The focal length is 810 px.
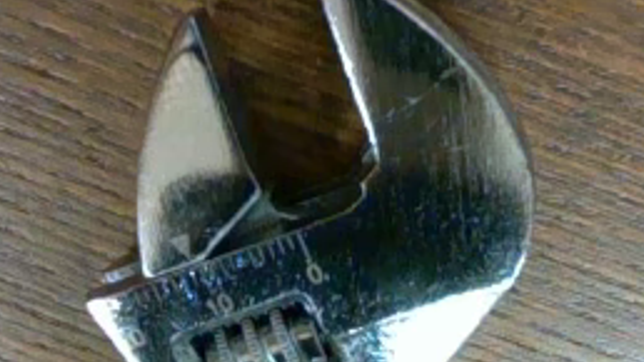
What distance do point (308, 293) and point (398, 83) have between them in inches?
0.87

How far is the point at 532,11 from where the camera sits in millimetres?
79

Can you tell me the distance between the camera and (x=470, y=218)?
7.9 cm

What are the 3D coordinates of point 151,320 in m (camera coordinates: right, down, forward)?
(-0.017, 0.014, 0.081)

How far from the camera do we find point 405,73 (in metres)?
0.076

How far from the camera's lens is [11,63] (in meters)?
0.083

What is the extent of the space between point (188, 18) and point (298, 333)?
0.107 ft

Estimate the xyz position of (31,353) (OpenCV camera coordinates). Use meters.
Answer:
(-0.034, 0.020, 0.093)

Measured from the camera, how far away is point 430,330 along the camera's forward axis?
8.1 centimetres

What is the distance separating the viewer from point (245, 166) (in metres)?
0.078

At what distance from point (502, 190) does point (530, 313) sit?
17mm

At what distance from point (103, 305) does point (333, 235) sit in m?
0.024

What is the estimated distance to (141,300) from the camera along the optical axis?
0.081m

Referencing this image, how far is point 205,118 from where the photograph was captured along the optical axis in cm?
7.8

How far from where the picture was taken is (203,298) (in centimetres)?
8.0

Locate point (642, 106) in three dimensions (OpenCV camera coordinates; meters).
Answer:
(0.032, -0.007, 0.081)
